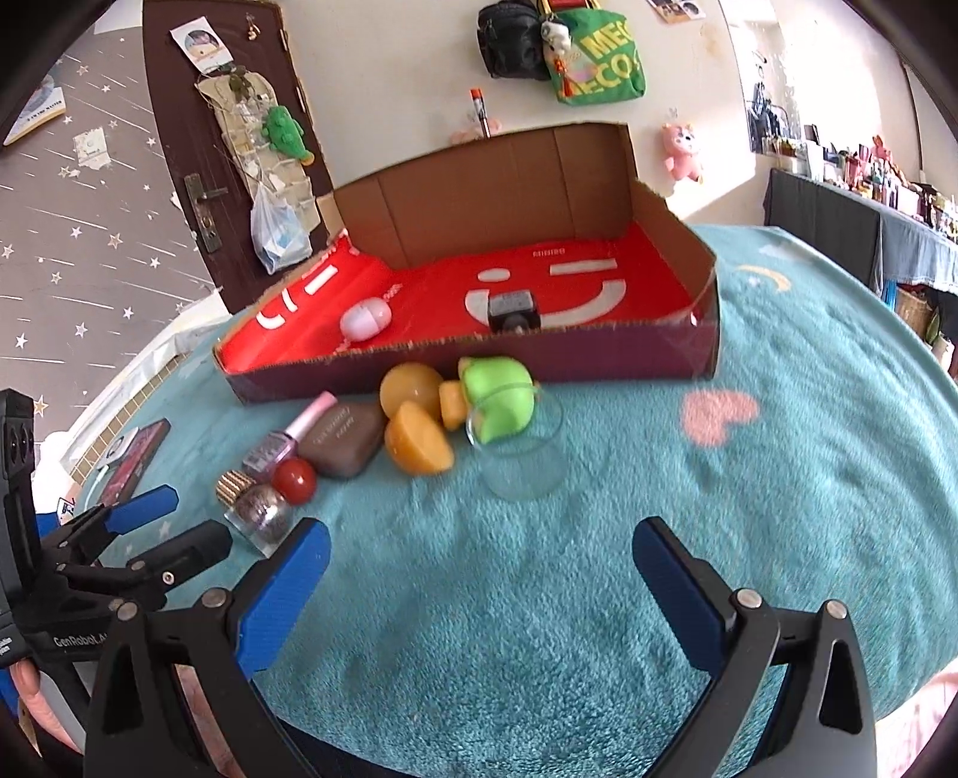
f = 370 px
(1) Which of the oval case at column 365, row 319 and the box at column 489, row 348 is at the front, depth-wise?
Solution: The box, by the look of it.
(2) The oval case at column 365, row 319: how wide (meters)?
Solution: I'd say 0.046 meters.
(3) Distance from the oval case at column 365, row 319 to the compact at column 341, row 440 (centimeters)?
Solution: 13.7 centimeters or so.
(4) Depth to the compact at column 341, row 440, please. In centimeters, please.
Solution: The camera is 18.4 centimeters from the compact at column 341, row 440.
